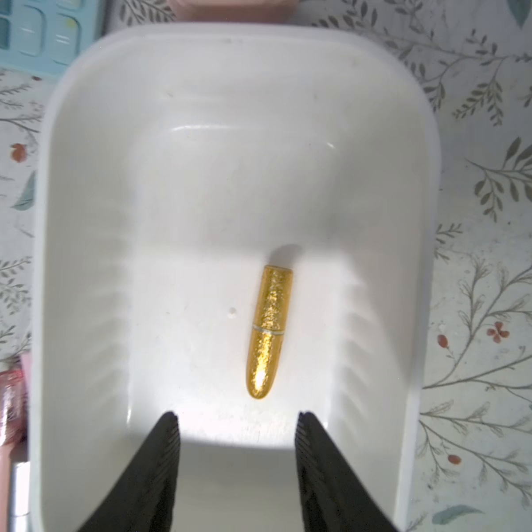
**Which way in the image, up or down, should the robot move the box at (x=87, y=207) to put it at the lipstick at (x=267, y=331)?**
Down.

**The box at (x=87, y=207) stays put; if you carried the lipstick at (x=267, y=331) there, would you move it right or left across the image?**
Left.

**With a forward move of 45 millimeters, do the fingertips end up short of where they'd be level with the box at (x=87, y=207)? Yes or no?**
Yes.

